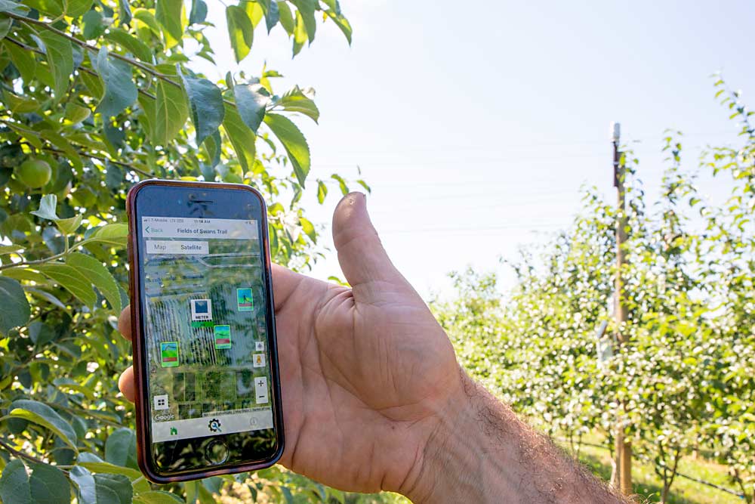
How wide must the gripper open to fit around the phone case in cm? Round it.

7 centimeters

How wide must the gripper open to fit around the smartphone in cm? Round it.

7 centimeters

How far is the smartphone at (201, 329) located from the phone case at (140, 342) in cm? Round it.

3 centimeters

